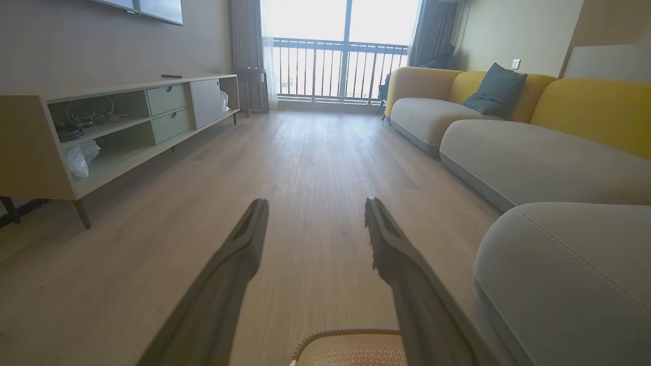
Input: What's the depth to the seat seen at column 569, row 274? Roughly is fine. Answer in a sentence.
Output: The distance from the camera to the seat seen at column 569, row 274 is 415 mm.
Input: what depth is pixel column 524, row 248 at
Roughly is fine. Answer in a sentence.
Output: Pixel column 524, row 248 has a depth from the camera of 516 mm.
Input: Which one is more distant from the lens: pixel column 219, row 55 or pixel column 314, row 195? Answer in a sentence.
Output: Measured from the camera, the farther of pixel column 219, row 55 and pixel column 314, row 195 is pixel column 219, row 55.
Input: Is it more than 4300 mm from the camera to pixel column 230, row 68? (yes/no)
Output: no
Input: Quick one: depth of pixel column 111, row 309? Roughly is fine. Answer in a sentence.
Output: Measured from the camera, pixel column 111, row 309 is 653 mm away.
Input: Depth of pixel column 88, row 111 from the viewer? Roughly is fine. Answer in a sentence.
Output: From where the picture was taken, pixel column 88, row 111 is about 1084 mm away.
